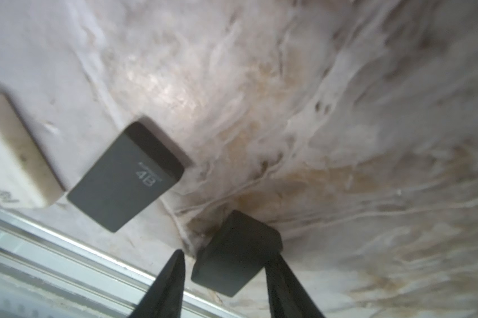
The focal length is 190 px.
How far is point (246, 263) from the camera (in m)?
0.086
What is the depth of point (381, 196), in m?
0.074
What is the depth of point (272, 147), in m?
0.069
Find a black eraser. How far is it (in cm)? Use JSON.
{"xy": [137, 170], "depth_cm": 6.8}
